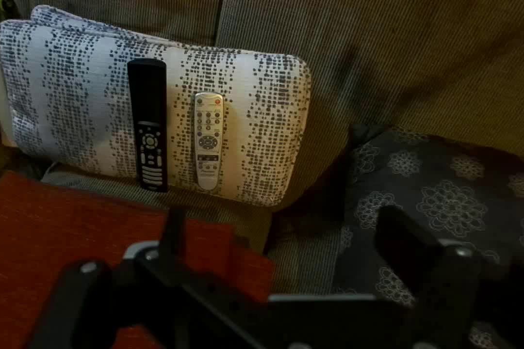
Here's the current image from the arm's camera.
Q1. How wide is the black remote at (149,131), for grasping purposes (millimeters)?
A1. 56 mm or so.

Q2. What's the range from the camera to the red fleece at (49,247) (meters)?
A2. The depth is 0.555 m.

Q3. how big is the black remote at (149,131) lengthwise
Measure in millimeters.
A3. Best guess, 228 mm.

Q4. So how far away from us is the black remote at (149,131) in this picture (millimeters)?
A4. The depth is 580 mm.

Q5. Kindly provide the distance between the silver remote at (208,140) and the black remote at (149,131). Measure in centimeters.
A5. They're about 9.9 cm apart.

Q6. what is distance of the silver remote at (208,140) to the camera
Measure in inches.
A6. Around 22.8 in.

